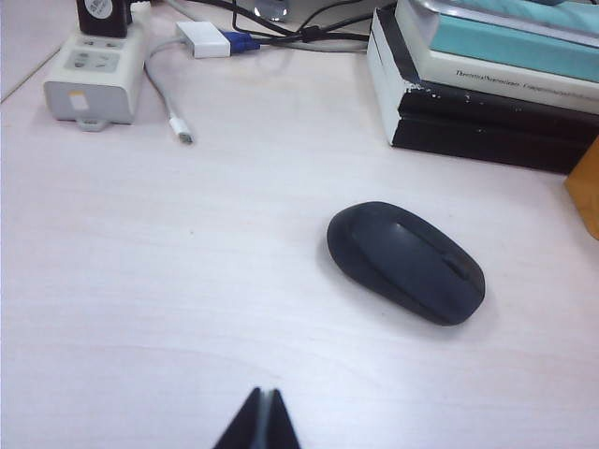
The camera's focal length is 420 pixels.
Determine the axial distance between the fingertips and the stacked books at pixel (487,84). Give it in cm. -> 31.1 centimeters
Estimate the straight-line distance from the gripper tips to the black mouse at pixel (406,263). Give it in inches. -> 5.7 inches
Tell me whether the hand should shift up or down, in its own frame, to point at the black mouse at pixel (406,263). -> down
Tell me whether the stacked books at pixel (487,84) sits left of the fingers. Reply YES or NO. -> NO
